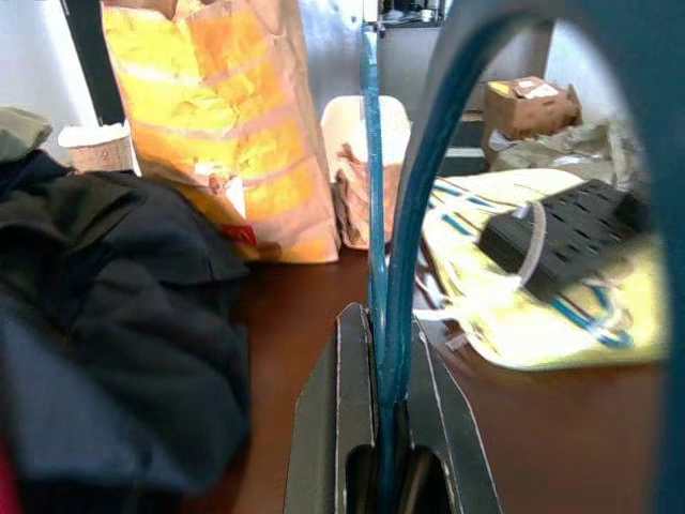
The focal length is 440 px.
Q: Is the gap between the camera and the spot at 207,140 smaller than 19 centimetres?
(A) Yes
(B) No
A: (B) No
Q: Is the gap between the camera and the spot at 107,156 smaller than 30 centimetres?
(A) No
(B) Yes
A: (A) No
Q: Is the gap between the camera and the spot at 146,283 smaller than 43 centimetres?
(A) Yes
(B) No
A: (A) Yes
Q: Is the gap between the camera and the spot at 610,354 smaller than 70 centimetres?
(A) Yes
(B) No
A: (A) Yes
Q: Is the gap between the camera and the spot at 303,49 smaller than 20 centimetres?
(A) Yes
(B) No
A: (B) No
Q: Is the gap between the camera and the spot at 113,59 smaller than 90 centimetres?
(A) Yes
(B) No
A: (A) Yes
